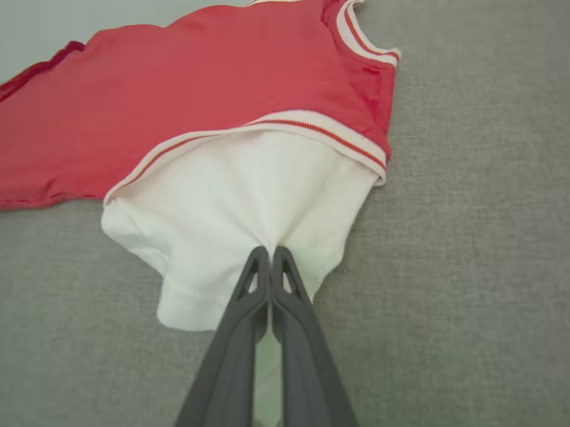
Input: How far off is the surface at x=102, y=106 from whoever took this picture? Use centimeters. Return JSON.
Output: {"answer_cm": 23.7}
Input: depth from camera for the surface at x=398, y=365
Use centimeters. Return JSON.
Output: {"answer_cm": 11.3}
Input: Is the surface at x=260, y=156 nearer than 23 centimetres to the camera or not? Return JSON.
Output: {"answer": true}
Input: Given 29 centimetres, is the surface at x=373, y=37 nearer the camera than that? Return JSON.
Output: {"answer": true}
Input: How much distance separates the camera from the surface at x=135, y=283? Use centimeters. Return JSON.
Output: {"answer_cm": 14.9}
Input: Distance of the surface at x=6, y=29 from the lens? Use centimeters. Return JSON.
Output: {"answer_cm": 62.1}
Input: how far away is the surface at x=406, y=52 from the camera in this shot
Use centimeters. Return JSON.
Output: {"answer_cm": 20.6}
